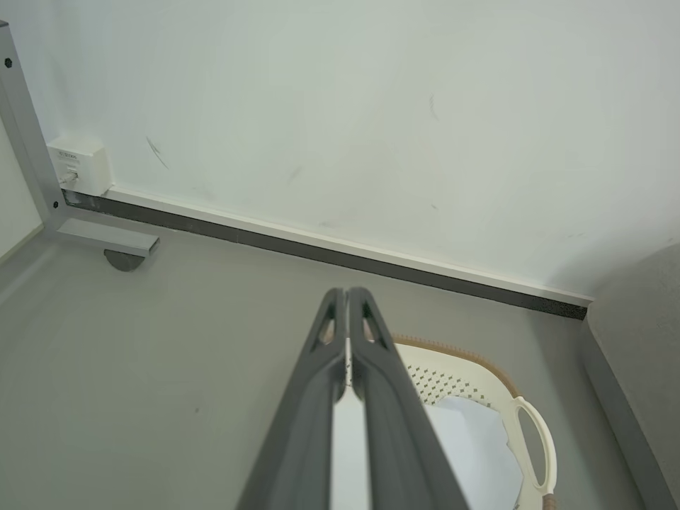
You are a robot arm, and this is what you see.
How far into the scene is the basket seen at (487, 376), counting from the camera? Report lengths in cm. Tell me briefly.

Roughly 47.2cm.

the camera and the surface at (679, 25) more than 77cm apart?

No.

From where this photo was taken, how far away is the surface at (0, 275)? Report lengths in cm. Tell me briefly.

Around 52.1cm.

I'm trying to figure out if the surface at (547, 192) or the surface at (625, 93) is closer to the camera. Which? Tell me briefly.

The surface at (625, 93) is nearer the lens.

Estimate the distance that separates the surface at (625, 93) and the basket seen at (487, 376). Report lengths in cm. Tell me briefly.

About 48.3cm, straight-line.

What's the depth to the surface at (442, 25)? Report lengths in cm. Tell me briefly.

49.7cm, roughly.

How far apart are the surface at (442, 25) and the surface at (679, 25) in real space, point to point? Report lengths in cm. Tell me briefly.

Looks like 33.0cm.

